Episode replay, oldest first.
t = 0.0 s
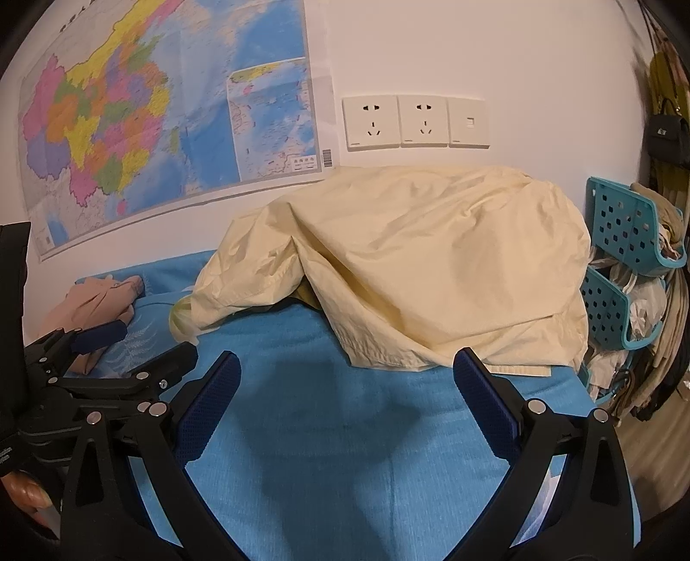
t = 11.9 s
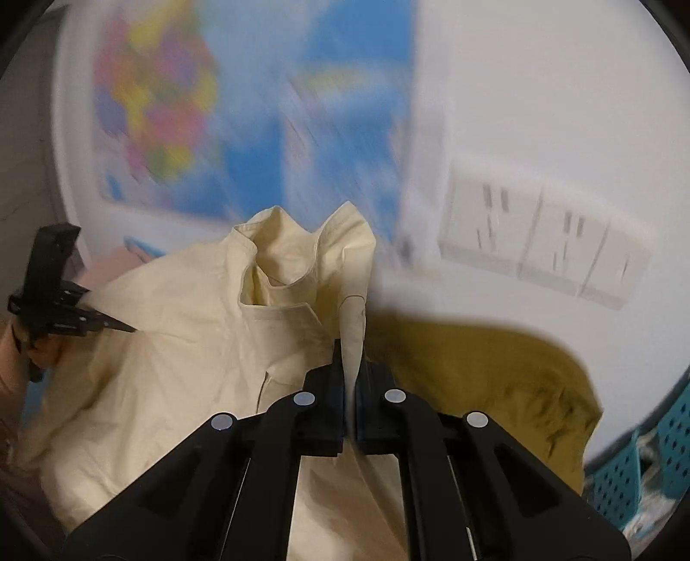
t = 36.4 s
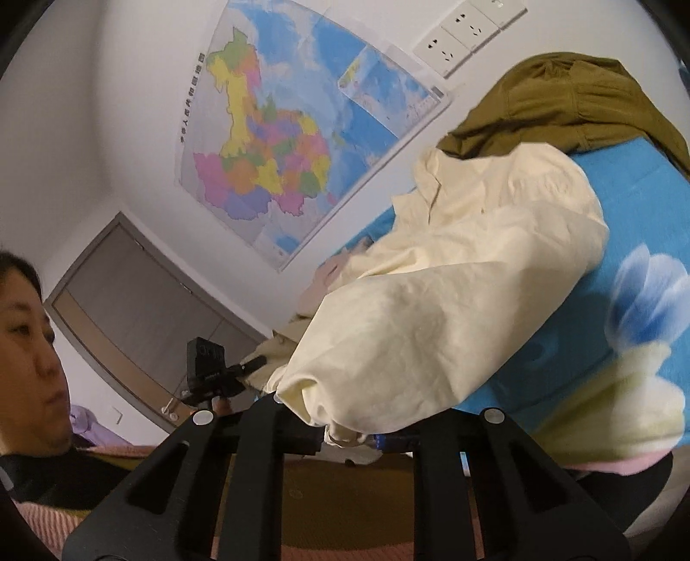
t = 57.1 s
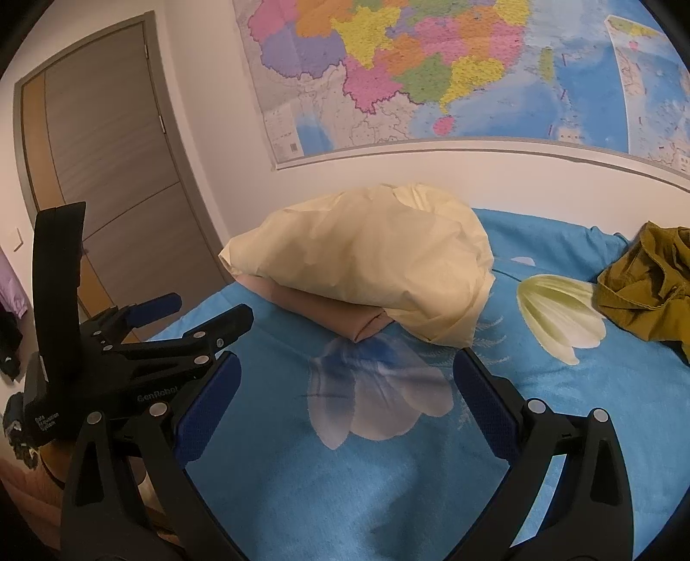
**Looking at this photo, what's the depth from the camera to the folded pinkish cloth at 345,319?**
24.9 cm

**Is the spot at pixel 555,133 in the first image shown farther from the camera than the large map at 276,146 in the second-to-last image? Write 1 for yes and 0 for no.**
0

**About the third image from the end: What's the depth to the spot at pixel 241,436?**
6.9 cm

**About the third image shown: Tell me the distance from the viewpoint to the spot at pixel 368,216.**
72.0 cm

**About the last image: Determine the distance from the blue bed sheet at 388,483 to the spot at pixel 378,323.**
14.6 cm

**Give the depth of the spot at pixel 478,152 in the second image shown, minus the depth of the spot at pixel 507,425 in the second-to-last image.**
13.8 cm

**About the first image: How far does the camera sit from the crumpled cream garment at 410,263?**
22.0 cm

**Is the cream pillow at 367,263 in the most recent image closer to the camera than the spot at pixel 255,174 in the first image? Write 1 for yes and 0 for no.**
1

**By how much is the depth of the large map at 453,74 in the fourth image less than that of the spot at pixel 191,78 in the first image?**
5.6 cm

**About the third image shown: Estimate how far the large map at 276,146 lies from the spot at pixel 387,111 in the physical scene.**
31.9 cm

